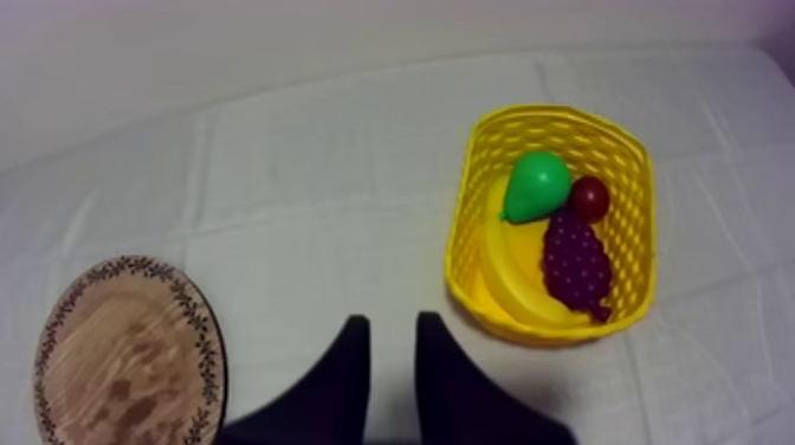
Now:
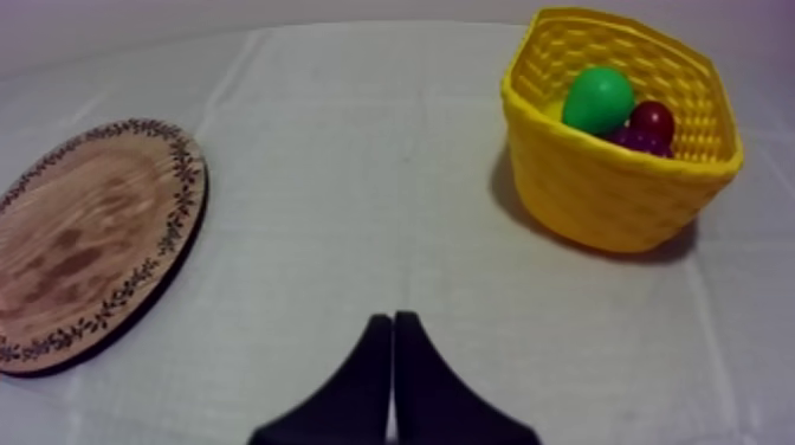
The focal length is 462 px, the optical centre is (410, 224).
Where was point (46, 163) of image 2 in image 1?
[63, 311]
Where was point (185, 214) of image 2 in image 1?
[212, 365]
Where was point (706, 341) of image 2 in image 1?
[623, 407]
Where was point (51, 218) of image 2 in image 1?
[94, 369]
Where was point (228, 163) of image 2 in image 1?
[227, 300]
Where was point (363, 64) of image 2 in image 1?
[314, 153]
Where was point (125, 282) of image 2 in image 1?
[190, 430]
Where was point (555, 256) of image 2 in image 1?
[503, 355]
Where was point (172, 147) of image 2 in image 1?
[173, 290]
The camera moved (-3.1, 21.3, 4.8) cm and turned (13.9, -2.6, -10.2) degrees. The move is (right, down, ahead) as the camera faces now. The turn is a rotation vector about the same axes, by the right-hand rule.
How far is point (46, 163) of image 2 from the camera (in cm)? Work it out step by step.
Same point in image 1: (63, 311)
Lens distortion: too large to triangulate
Estimated depth ~ 40.5 cm
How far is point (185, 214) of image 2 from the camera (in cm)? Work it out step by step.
Same point in image 1: (212, 365)
Lens distortion: too large to triangulate
Estimated depth ~ 34.1 cm
